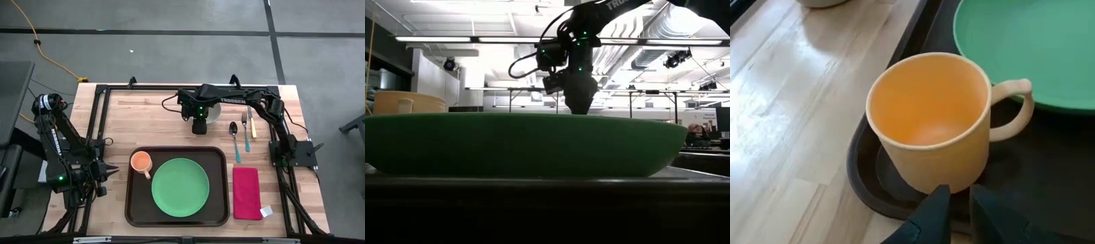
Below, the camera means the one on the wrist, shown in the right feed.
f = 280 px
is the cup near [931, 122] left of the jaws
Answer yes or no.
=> yes
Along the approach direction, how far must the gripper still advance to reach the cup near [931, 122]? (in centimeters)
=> 15.4
